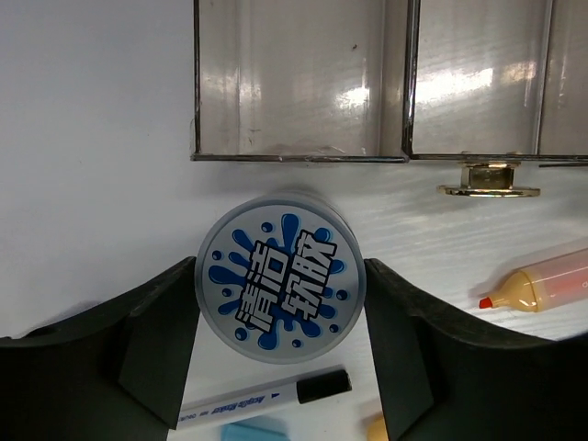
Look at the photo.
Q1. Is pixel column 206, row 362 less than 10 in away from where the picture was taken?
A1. Yes.

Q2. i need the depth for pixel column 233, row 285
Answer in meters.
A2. Approx. 0.132 m.

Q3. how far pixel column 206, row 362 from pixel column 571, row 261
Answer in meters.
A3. Approx. 0.205 m.

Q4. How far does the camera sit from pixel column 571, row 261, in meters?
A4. Approx. 0.179 m.

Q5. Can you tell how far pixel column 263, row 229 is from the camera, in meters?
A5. Approx. 0.128 m.

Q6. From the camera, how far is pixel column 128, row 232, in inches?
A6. Approx. 8.1 in.

